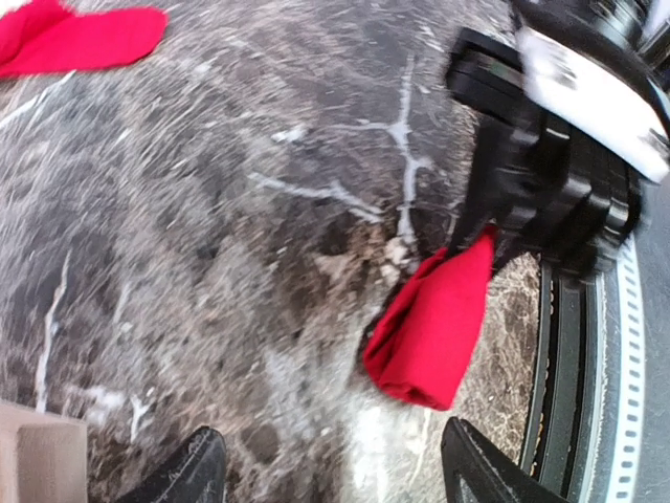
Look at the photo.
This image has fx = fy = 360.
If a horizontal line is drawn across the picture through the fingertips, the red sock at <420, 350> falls above it.
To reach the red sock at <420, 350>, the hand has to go right.
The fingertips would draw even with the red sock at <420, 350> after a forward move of 41 millimetres.
